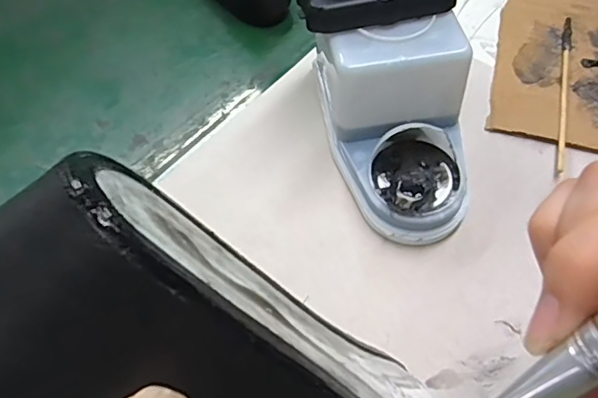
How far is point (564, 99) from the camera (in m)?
0.459
